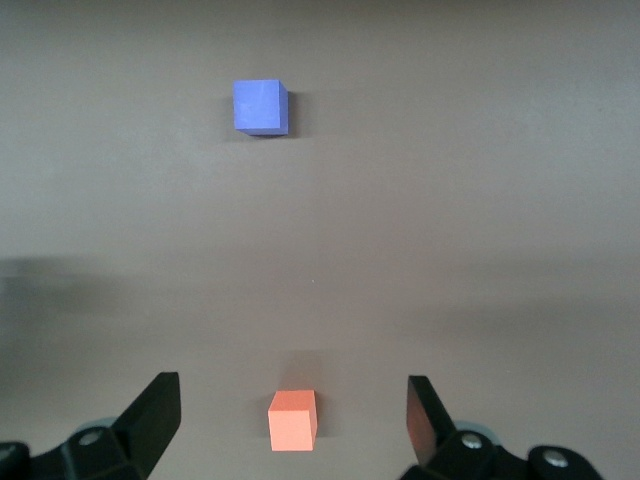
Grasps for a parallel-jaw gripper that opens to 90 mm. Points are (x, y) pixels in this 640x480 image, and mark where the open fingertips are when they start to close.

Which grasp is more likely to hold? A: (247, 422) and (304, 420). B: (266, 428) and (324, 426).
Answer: B

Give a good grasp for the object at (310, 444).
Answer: [[266, 419], [322, 410]]

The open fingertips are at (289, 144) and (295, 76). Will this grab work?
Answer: No

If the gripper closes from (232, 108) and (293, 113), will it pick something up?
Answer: Yes

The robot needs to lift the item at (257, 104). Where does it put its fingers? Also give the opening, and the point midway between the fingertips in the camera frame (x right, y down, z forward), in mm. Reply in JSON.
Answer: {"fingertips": [[232, 110], [293, 109]], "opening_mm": 82, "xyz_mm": [-80, -177, 519]}

